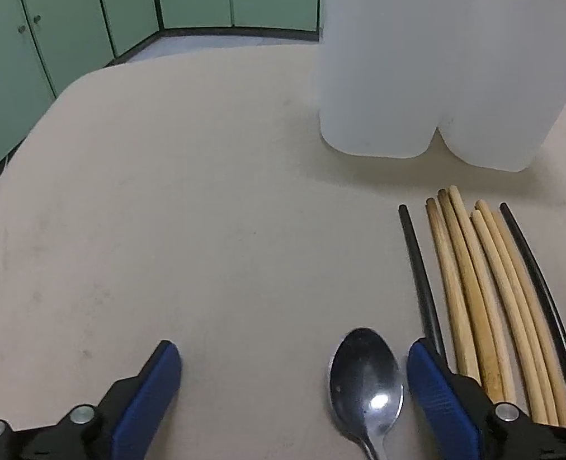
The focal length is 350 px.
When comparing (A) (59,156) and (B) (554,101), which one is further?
(A) (59,156)

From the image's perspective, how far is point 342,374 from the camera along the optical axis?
10.3cm

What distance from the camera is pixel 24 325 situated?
11.9 centimetres

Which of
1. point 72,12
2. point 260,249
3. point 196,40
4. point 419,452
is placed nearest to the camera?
point 419,452

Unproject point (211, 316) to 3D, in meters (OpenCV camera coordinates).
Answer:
(-0.027, 0.032, 0.125)

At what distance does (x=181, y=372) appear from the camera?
0.111 metres

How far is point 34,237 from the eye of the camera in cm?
15.0

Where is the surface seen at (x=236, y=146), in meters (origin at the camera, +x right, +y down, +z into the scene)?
(-0.026, -0.047, 0.188)

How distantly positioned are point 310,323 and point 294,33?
1.774 meters

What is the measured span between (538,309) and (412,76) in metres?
0.120

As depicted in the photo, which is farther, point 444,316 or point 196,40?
point 196,40

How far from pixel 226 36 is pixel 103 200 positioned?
5.976 ft

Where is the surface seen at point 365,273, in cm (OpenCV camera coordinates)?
(3.3, 1.7, 13.6)

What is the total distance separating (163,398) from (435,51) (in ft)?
0.565

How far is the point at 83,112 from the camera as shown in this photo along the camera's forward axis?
0.739 ft

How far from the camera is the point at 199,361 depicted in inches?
4.48

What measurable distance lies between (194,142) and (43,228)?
10.0 cm

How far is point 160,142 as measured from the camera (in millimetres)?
192

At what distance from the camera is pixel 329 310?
12.6 centimetres

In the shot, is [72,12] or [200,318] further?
[72,12]

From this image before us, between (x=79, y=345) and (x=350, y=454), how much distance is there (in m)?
0.110

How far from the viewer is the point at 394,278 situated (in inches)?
5.29

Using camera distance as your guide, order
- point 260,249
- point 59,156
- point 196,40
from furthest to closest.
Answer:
point 196,40
point 59,156
point 260,249
